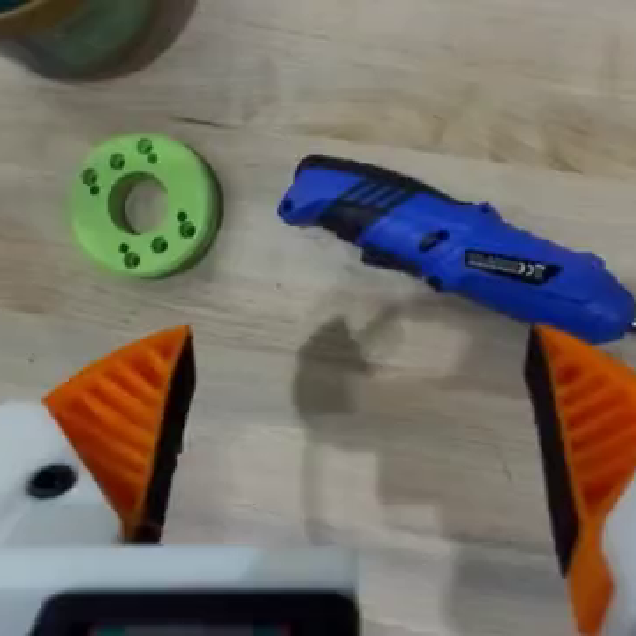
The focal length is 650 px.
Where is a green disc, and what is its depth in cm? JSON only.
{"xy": [131, 159], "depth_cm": 38.7}
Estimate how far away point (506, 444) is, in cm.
38.1
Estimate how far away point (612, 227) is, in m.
0.380
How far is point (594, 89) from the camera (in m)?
0.384
